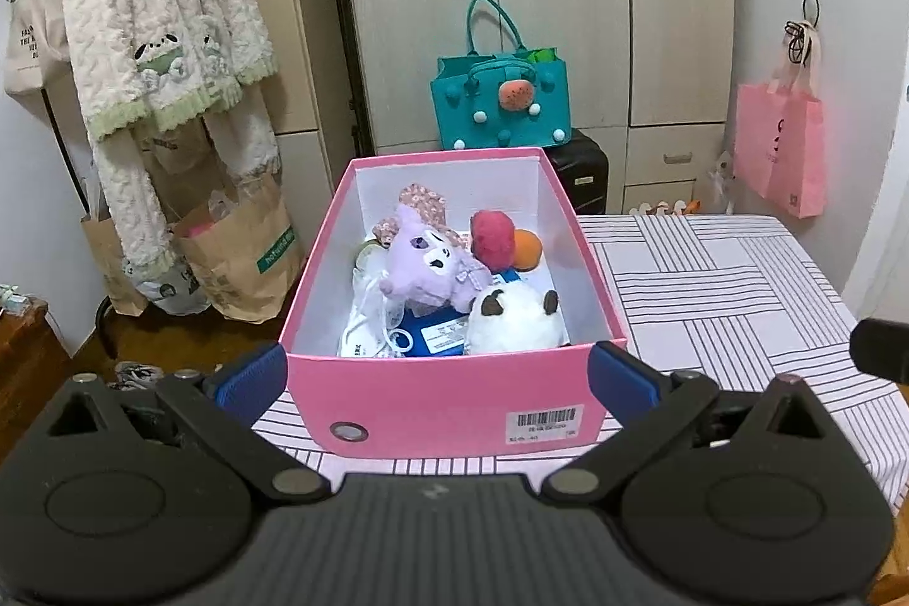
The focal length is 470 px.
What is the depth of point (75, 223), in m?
1.158
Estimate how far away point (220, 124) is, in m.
1.125
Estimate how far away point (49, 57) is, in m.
0.819
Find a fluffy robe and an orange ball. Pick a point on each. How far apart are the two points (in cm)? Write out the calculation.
Fluffy robe: pixel (156, 4), depth ≈ 73.4 cm
Orange ball: pixel (527, 250), depth ≈ 45.7 cm
Offset across the image ≈ 79.2 cm
Depth offset = 73.4 - 45.7 = 27.7 cm
Straight-line distance = sqrt(offset across the image^2 + depth offset^2) = sqrt(79.2^2 + 27.7^2) = 83.9 cm
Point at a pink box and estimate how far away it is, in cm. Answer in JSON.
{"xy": [459, 401], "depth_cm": 25.9}
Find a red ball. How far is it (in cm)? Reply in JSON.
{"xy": [492, 237], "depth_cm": 42.8}
